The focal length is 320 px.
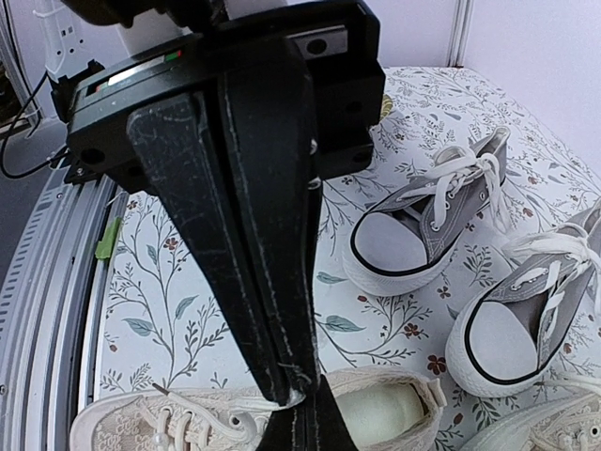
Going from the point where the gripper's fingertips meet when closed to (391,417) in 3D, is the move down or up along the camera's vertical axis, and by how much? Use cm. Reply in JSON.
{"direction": "down", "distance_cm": 5.0}

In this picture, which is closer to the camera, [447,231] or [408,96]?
[447,231]

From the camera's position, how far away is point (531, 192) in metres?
0.346

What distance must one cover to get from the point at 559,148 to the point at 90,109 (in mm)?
615

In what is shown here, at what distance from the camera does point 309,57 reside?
3.47 inches

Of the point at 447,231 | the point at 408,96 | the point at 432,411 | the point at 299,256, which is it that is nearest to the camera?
the point at 299,256

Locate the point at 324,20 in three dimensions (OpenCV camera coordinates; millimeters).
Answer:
(7, -59, 80)

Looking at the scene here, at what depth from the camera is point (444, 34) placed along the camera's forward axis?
63.0cm

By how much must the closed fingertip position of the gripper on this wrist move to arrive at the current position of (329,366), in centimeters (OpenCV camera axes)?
(1.9, 5.6, 13.2)

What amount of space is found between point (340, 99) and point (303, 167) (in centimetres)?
4.4

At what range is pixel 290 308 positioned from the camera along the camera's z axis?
0.220 ft

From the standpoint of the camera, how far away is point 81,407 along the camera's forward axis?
0.665 feet

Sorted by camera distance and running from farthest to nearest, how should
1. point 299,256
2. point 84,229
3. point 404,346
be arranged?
1. point 84,229
2. point 404,346
3. point 299,256

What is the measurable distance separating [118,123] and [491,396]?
256 millimetres

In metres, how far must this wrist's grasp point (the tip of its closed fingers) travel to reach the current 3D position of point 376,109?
0.097

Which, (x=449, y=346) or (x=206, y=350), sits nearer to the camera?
(x=449, y=346)

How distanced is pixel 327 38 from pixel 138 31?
55mm

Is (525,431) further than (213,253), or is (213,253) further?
(525,431)

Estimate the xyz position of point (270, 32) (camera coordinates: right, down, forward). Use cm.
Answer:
(-0.9, -5.4, 8.0)

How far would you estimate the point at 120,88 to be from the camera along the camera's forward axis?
0.073 meters

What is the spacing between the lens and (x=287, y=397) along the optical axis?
0.071 m

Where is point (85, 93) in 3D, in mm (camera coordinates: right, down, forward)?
(-66, -39, 76)

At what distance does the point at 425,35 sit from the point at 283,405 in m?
0.801

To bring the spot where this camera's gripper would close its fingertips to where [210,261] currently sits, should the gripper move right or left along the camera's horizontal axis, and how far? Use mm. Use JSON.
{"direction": "left", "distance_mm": 21}

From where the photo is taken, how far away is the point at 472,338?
191 mm

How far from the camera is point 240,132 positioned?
67mm

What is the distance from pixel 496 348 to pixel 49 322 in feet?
1.294
